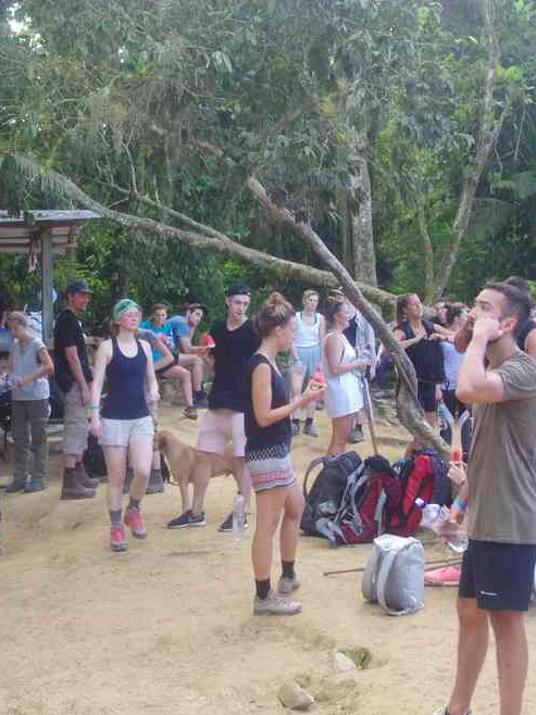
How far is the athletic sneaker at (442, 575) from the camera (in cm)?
735.0
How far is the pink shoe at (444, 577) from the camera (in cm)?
735.0
